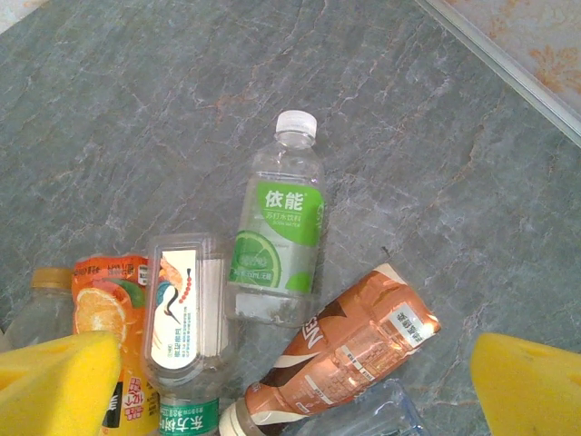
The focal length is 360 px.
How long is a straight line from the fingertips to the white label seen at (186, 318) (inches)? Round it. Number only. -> 6
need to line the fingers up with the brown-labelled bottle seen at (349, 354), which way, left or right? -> right
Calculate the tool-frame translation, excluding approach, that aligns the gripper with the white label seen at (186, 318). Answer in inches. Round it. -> 3 to the left / 4 down
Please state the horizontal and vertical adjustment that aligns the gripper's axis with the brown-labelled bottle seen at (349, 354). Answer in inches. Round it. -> 1 to the right / 4 down
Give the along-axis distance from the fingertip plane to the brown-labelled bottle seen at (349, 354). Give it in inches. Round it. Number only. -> 3
